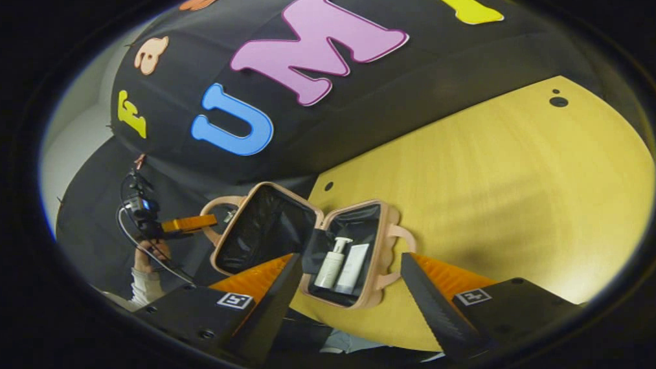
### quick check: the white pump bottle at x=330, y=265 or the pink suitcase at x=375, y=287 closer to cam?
pink suitcase

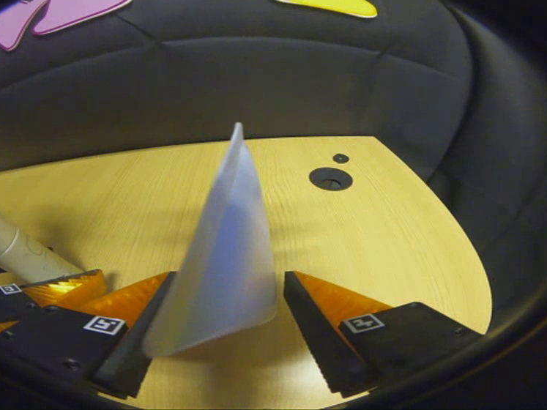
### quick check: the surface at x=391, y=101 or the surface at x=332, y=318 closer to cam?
surface at x=332, y=318

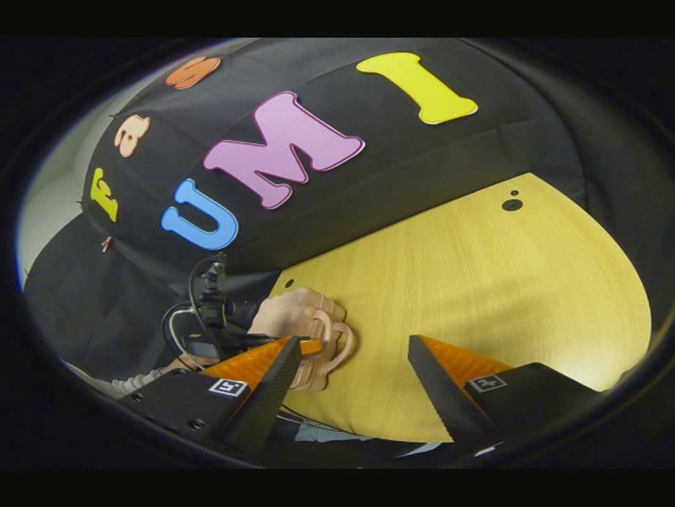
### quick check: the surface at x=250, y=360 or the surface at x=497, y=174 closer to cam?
surface at x=250, y=360

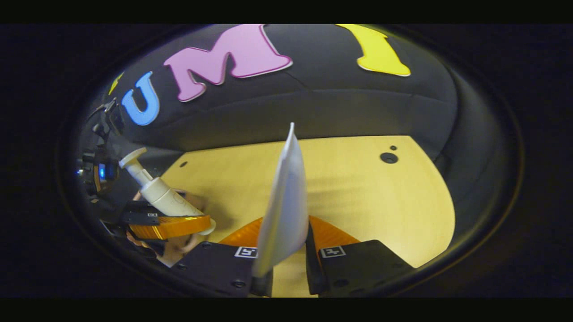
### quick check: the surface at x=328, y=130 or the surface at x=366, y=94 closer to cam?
surface at x=366, y=94

